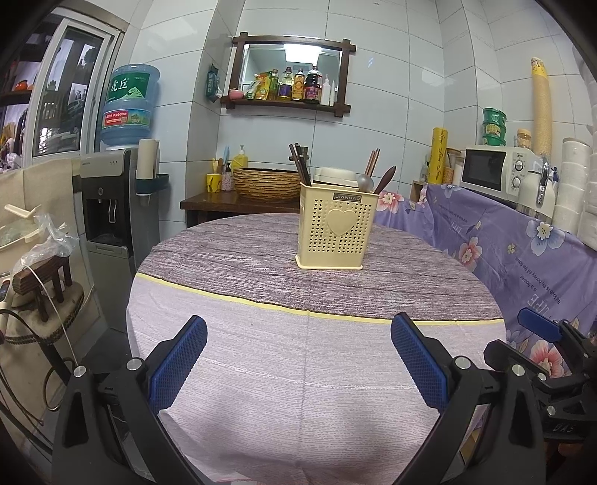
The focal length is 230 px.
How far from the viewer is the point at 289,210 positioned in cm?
94.7

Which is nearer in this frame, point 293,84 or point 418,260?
point 418,260

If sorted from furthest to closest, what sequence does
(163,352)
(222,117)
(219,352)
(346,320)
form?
(222,117) → (346,320) → (219,352) → (163,352)

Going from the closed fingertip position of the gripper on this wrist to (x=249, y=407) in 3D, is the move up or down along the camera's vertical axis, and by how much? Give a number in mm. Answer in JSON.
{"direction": "down", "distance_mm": 104}

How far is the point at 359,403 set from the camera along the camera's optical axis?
0.577ft

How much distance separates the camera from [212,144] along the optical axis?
3.918 feet

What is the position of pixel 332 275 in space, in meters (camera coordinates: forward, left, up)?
(0.417, -0.061, -0.047)

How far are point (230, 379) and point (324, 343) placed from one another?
0.12 m

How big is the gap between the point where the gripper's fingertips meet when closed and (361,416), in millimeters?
132

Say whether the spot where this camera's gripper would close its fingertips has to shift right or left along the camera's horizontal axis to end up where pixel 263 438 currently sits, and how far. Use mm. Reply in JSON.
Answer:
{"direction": "left", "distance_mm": 29}

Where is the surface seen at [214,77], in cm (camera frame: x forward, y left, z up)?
(87.1, 43.8, 89.4)

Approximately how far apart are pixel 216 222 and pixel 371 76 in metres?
1.32

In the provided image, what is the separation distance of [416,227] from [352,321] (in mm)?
821

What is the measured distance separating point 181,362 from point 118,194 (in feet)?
3.17

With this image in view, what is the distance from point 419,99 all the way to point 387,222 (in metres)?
1.02

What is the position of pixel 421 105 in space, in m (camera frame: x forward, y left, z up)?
(1.149, -0.823, 0.979)

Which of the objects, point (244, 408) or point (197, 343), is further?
point (244, 408)

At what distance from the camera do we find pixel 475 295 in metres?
0.38

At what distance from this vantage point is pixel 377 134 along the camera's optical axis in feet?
4.10

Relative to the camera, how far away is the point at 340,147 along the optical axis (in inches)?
50.72

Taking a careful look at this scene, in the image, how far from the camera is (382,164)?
1.32m

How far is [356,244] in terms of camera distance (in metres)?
0.43

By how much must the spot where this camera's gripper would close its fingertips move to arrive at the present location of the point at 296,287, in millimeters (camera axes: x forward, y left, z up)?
(240, 4, -25)

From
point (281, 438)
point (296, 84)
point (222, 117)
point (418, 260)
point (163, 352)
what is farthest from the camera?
point (222, 117)

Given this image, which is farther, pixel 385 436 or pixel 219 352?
pixel 219 352

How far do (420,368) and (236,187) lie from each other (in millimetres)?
1071

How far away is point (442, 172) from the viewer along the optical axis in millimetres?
1112
